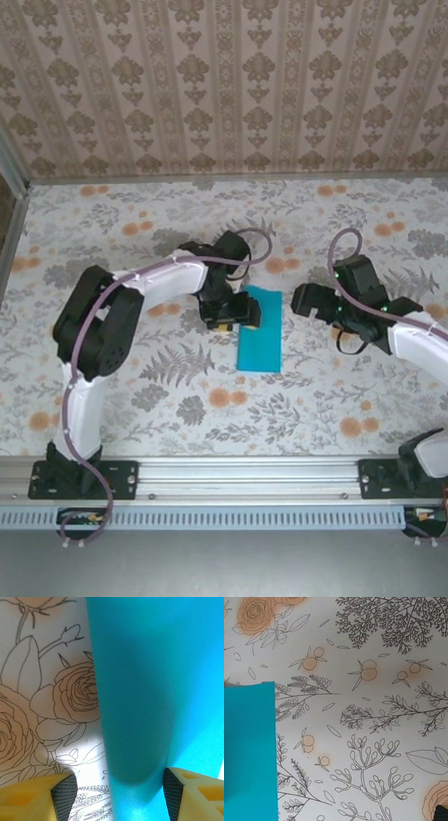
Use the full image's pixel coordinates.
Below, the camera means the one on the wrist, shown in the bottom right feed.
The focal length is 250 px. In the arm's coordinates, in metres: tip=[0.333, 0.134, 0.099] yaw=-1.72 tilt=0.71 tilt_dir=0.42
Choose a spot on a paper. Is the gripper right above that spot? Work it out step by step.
Paper: pixel (229, 781)
Where the gripper would land: (366, 790)
Gap right in the picture ≈ -0.117 m
Gap up in the picture ≈ 0.005 m
Picture right, in the arm's axes = (cos(yaw), sin(yaw)) = (cos(-1.72), sin(-1.72)) = (-0.149, -0.989)
Picture up, in the arm's axes = (-sin(yaw), cos(yaw)) = (0.989, -0.149)
Move = gap right × picture right + gap up × picture up = -0.117 × (-0.149, -0.989) + 0.005 × (0.989, -0.149) = (0.022, 0.115) m
New position = tip + move = (0.333, 0.134) + (0.022, 0.115) = (0.355, 0.249) m
Distance to move = √(0.022² + 0.115²) = 0.117 m
Lined up (within 0.02 m)? 0.117 ≥ 0.02, so no
